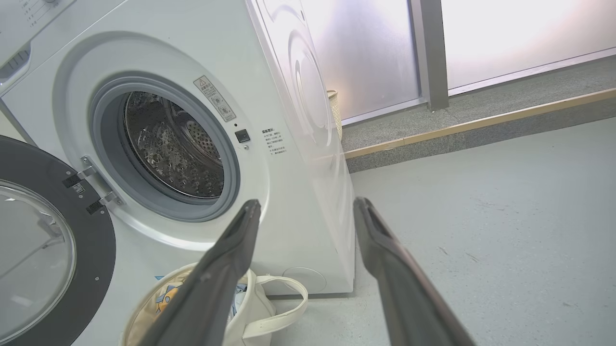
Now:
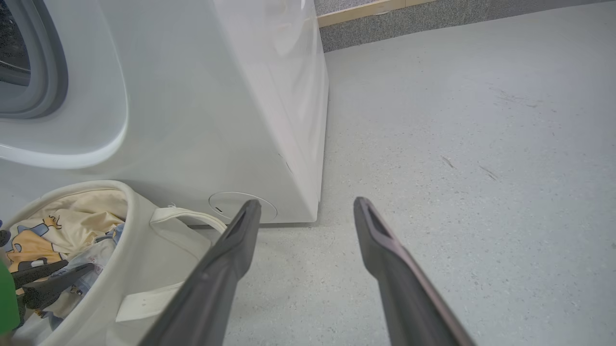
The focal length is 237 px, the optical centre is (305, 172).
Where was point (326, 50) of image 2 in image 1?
[351, 171]
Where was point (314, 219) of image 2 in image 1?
[350, 289]
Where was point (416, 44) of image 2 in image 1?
[416, 167]
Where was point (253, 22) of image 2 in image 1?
[323, 181]
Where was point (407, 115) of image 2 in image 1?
[412, 218]
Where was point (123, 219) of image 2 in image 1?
hidden
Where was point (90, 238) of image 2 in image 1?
hidden
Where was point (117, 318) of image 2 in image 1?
[243, 336]
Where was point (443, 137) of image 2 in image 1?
[439, 233]
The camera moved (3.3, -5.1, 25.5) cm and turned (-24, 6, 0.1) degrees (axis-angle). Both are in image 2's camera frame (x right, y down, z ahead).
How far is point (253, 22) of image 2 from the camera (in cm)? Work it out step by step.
Match in image 1: (323, 181)
Lens distortion: small
With the camera's turn undone = (323, 181) rotated by (24, -6, -0.1) degrees = (298, 77)
Disparity in y = 77 - 22 = 55 px
Pixels from centre = 77 - 172 = -95 px
Depth = (focal length * move down - pixels from centre * move ahead) / disparity = (237 * (-5.1) - (-95) * 25.5) / 55 = (-1208.7 - (-2422.5)) / 55 = 1213.8 / 55 = 22.1 cm
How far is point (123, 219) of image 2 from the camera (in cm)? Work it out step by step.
Match in image 1: hidden, so can't triangulate
Depth by eye ≈ 37.0 cm
